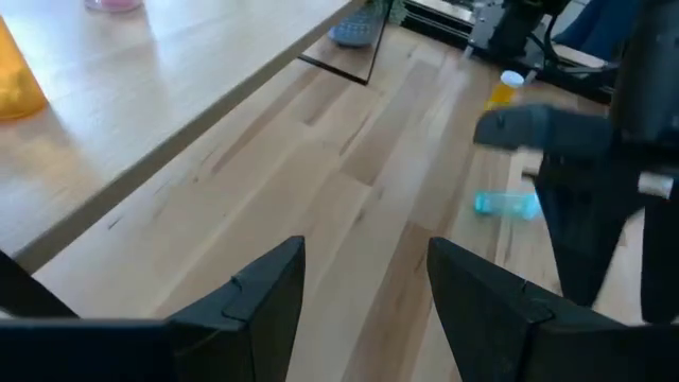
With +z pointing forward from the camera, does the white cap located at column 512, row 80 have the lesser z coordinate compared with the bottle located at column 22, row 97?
no
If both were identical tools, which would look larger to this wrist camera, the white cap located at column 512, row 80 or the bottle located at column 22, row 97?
the bottle
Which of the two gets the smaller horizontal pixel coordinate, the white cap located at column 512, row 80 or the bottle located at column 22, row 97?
the bottle
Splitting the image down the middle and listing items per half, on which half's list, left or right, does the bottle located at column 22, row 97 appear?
left
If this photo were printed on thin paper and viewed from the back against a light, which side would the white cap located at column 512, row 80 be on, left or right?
left
